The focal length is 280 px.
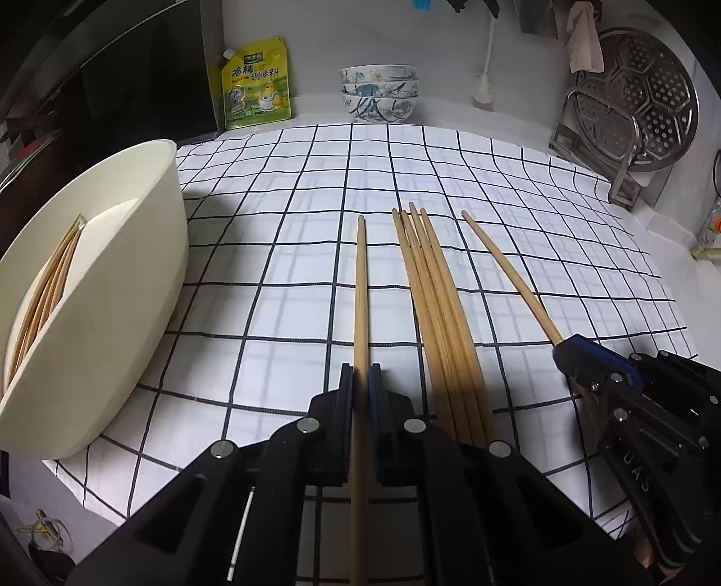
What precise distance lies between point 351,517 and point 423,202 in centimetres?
23.1

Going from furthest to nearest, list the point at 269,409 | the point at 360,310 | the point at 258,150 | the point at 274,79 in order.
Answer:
1. the point at 274,79
2. the point at 258,150
3. the point at 360,310
4. the point at 269,409

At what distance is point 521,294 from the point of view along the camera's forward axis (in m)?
0.166

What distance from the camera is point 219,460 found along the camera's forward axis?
0.060m

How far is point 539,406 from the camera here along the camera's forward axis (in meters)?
0.119

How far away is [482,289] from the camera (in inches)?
6.60

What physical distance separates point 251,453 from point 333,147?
0.323 metres

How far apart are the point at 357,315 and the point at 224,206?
0.565ft

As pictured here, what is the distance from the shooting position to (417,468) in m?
0.065

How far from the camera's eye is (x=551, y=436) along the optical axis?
10.8 cm

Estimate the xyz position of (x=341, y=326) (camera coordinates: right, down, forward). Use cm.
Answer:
(-1.0, 1.3, 14.8)

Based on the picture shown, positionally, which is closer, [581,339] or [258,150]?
[581,339]

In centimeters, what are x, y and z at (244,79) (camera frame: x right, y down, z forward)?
(-20.6, -39.9, 34.0)

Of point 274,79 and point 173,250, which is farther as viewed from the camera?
point 274,79

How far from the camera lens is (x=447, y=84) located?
372 millimetres

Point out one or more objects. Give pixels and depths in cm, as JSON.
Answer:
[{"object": "cream tub", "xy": [148, 252], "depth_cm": 10.3}, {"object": "checked cloth", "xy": [451, 189], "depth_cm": 24.6}]

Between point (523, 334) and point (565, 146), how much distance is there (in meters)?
0.532

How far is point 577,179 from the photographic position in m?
0.286
